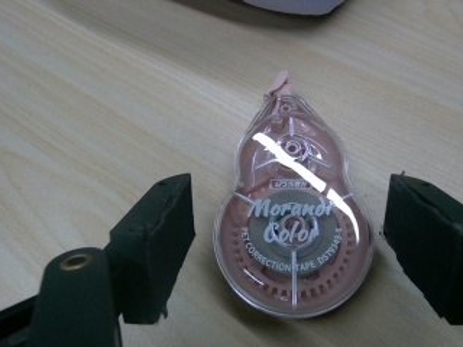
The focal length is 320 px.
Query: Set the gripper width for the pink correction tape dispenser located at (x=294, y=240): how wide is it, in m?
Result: 0.046 meters.
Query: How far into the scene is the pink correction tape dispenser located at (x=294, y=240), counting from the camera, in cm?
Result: 9.6 centimeters.
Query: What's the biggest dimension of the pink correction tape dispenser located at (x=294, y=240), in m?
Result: 0.069 meters.
